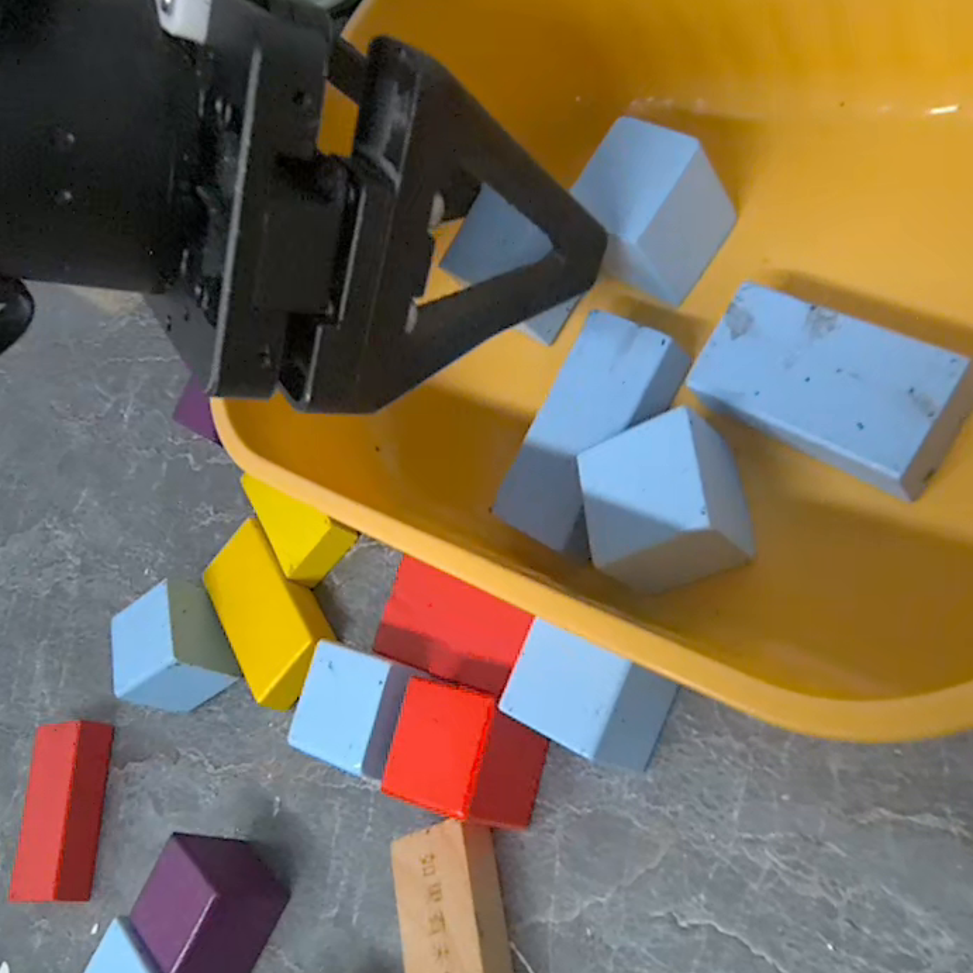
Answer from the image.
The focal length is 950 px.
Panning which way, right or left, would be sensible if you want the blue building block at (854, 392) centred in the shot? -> right
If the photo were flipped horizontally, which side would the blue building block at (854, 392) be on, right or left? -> left
